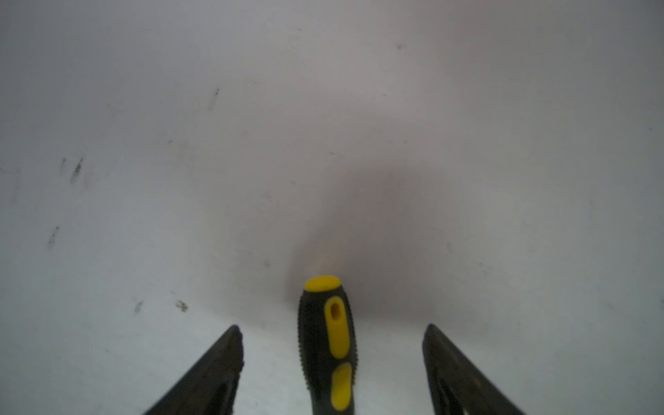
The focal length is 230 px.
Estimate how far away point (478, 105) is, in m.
0.137
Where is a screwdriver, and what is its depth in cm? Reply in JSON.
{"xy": [326, 332], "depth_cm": 10.1}
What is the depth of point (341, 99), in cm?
13.9
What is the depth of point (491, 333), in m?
0.120
